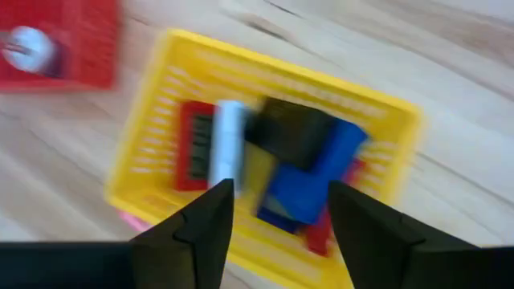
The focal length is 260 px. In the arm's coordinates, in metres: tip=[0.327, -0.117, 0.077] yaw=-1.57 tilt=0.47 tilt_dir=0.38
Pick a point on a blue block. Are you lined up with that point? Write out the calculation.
Blue block: at (299, 187)
Where the gripper would land: (290, 183)
Gap right in the image ≈ 0.006 m
Gap up in the image ≈ -0.003 m
Image right, in the arm's axes = (cos(yaw), sin(yaw)) = (cos(-1.57), sin(-1.57)) = (0.001, -1.000)
Image up, in the arm's axes = (-sin(yaw), cos(yaw)) = (1.000, 0.001)
Move = gap right × image right + gap up × image up = 0.006 × (0.001, -1.000) + (-0.003) × (1.000, 0.001) = (-0.003, -0.006) m
Target = tip + move = (0.327, -0.117) + (-0.003, -0.006) = (0.324, -0.123) m
Length of the move = √((-0.003)² + (-0.006)²) = 0.007 m
Lined up (within 0.02 m)? 0.007 < 0.02, so yes
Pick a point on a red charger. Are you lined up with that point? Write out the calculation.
Red charger: at (197, 111)
Where the gripper would land: (290, 183)
Gap right in the image ≈ -0.061 m
Gap up in the image ≈ 0.045 m
Image right, in the arm's axes = (cos(yaw), sin(yaw)) = (cos(-1.57), sin(-1.57)) = (0.001, -1.000)
Image up, in the arm's axes = (-sin(yaw), cos(yaw)) = (1.000, 0.001)
Move = gap right × image right + gap up × image up = -0.061 × (0.001, -1.000) + 0.045 × (1.000, 0.001) = (0.045, 0.061) m
Target = tip + move = (0.327, -0.117) + (0.045, 0.061) = (0.372, -0.056) m
Length of the move = √(0.045² + 0.061²) = 0.076 m
Lined up (within 0.02 m)? 0.076 ≥ 0.02, so no
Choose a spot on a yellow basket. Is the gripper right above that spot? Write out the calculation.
Yellow basket: at (206, 71)
Where the gripper would land: (290, 183)
Gap right in the image ≈ -0.060 m
Gap up in the image ≈ 0.078 m
Image right, in the arm's axes = (cos(yaw), sin(yaw)) = (cos(-1.57), sin(-1.57)) = (0.001, -1.000)
Image up, in the arm's axes = (-sin(yaw), cos(yaw)) = (1.000, 0.001)
Move = gap right × image right + gap up × image up = -0.060 × (0.001, -1.000) + 0.078 × (1.000, 0.001) = (0.078, 0.060) m
Target = tip + move = (0.327, -0.117) + (0.078, 0.060) = (0.405, -0.057) m
Length of the move = √(0.078² + 0.060²) = 0.098 m
Lined up (within 0.02 m)? 0.098 ≥ 0.02, so no
